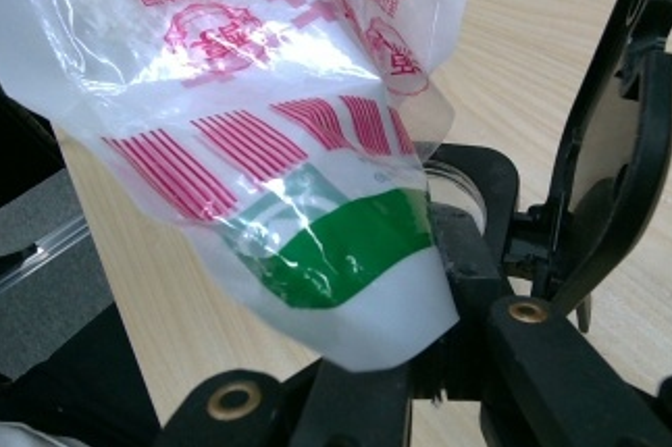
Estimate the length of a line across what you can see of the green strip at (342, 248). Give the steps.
Real span ≈ 1.1 cm
Edge pixels: (327, 214), (361, 290)
Apparent span = √((361 - 327)² + (290 - 214)²) = 83 px
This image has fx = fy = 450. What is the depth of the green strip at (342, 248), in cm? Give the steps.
Distance = focal length × real span / apparent span = 450 × 1.1 / 83 = 6.0 cm
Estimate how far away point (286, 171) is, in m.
0.062
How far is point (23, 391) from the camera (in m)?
0.342
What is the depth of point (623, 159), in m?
0.077
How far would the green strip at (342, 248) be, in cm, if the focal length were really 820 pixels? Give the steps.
Distance = focal length × real span / apparent span = 820 × 1.1 / 83 = 10.9 cm
